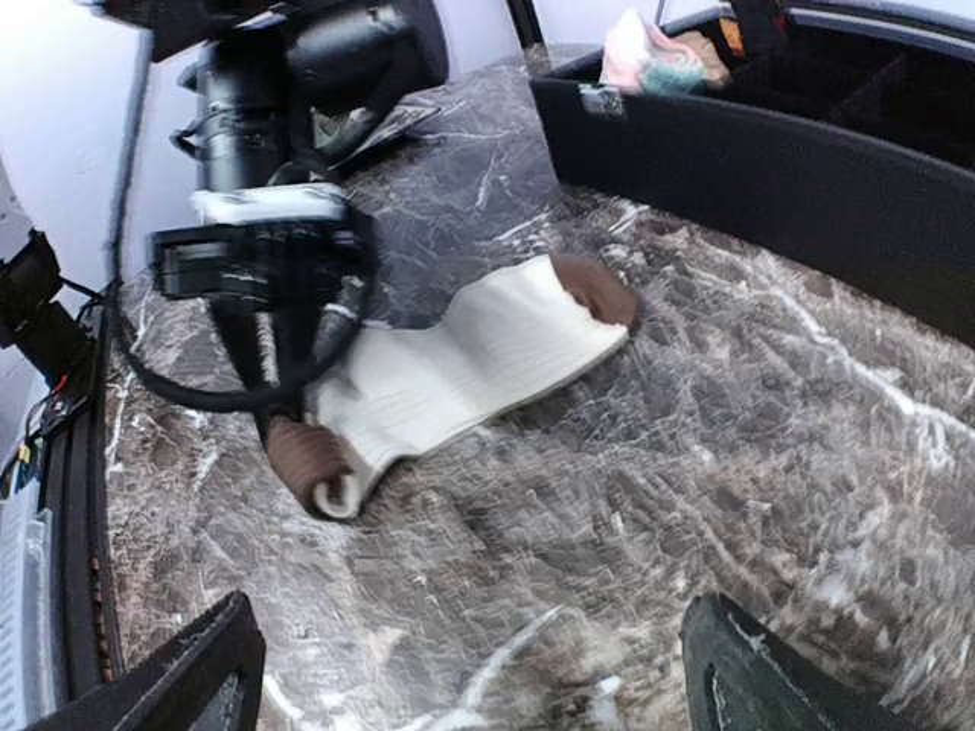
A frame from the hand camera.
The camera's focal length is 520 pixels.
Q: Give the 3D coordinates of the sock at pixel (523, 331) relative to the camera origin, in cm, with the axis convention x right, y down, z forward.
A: (2.4, -1.7, 24.7)
